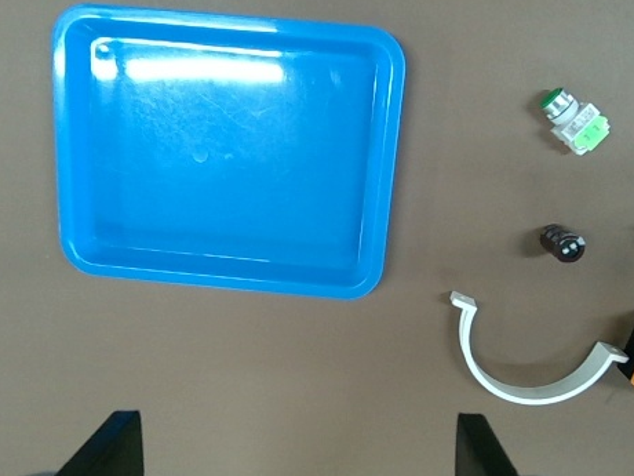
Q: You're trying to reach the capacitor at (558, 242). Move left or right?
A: Hmm, right.
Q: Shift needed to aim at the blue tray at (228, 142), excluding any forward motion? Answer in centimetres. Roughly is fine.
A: Translate 10 cm to the left and 13 cm up.
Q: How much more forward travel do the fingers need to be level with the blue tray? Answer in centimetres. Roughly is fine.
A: 39 cm or so.
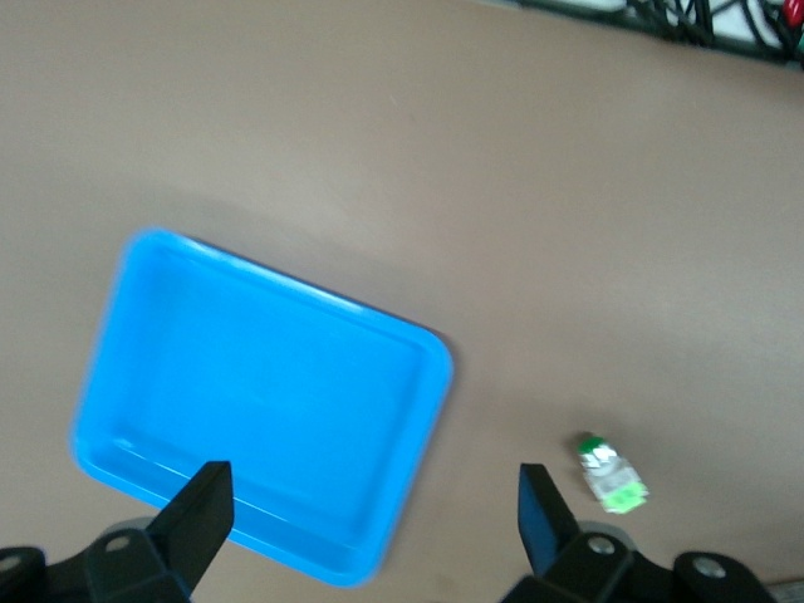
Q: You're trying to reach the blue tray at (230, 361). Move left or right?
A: Hmm, left.
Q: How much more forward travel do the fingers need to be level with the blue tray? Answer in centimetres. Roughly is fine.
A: 33 cm or so.
